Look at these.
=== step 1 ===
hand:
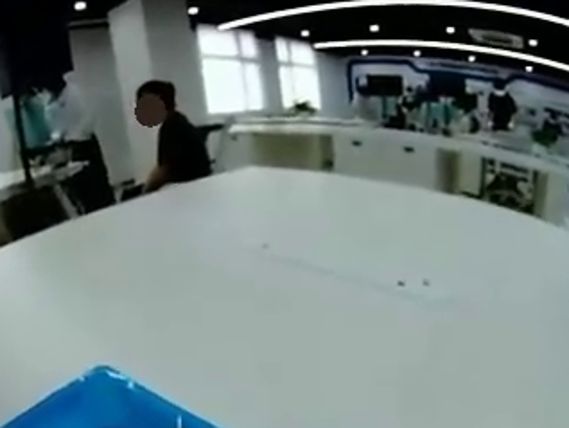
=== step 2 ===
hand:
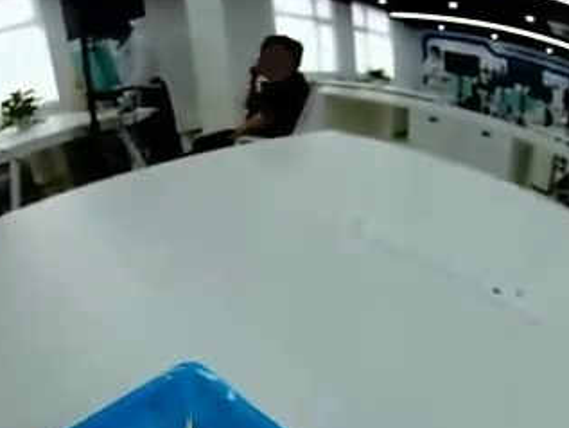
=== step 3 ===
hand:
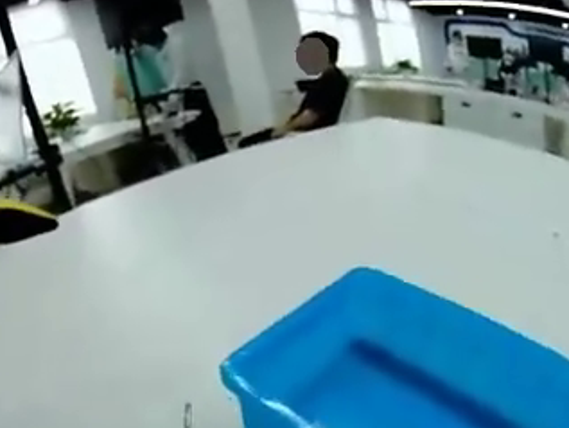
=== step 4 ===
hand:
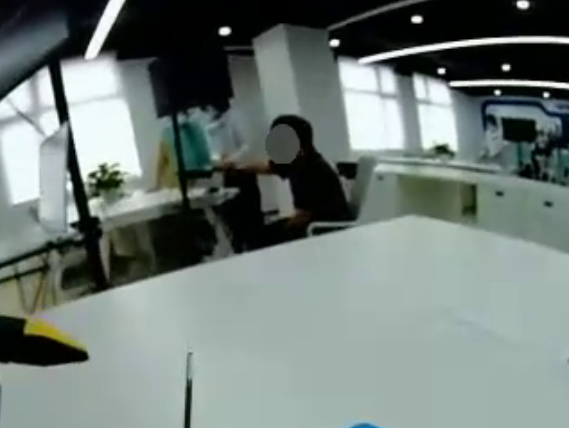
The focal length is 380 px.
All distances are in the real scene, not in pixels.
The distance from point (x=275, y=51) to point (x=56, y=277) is 3.37 metres.
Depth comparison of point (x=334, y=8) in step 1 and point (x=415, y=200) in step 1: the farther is point (x=334, y=8) in step 1.
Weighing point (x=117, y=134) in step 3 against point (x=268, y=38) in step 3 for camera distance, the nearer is point (x=117, y=134) in step 3.
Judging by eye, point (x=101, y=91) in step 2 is 1.66 metres from the camera.
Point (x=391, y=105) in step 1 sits 5.27 metres from the camera.
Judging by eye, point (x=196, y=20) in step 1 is 5.11 metres from the camera.
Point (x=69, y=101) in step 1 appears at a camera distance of 1.91 metres.
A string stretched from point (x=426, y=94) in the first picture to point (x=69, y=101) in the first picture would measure 4.66 metres.
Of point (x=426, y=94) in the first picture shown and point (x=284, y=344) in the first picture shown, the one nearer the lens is point (x=284, y=344) in the first picture shown.
